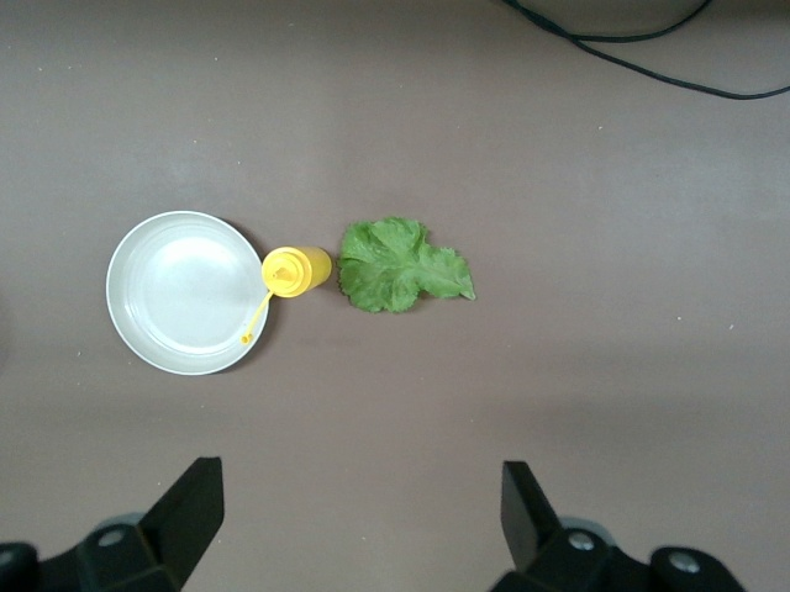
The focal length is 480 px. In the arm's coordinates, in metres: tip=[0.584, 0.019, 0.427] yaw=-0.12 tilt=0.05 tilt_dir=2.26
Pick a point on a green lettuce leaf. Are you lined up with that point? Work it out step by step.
Green lettuce leaf: at (388, 264)
Spot straight below the gripper: (399, 319)
Error right in the picture ≈ -0.011 m
Error up in the picture ≈ 0.067 m
Picture right, in the arm's axes = (cos(yaw), sin(yaw)) = (cos(-0.12), sin(-0.12)) = (0.993, -0.120)
Picture up, in the arm's axes = (-sin(yaw), cos(yaw)) = (0.120, 0.993)
Move = error right × picture right + error up × picture up = -0.011 × (0.993, -0.120) + 0.067 × (0.120, 0.993) = (-0.003, 0.068) m
Goal = tip + move = (0.584, 0.019) + (-0.003, 0.068) = (0.581, 0.087) m
Distance to move = √((-0.003)² + 0.068²) = 0.068 m
Lined up (within 0.02 m)? 0.068 ≥ 0.02, so no
